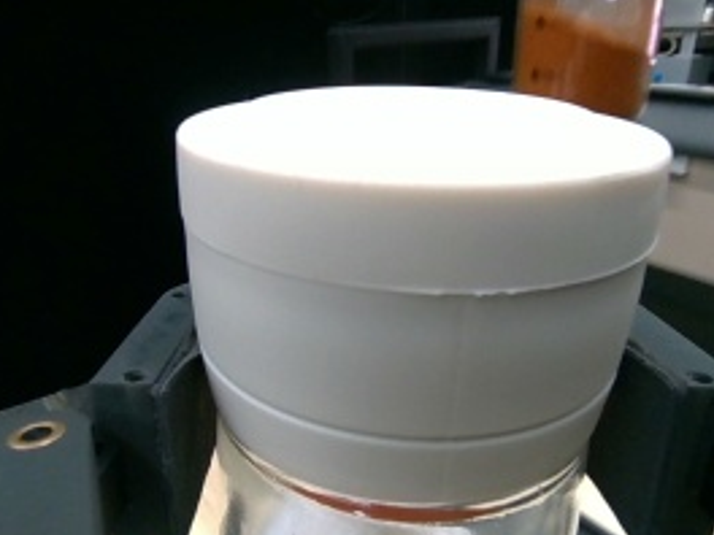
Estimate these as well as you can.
Query: Work out which of the point at (699,282) and the lid at (423,209) is closer to the camera.
Options: the point at (699,282) | the lid at (423,209)
Result: the lid at (423,209)
Query: When you look at this picture and think about how far things are from the camera, which would you say is nearer, the point at (79,174) or the point at (174,503)?
Options: the point at (174,503) | the point at (79,174)
Result: the point at (174,503)
Query: Quick one: depth of the point at (693,476)?
Options: 11.2 centimetres | 7.4 centimetres
Result: 7.4 centimetres
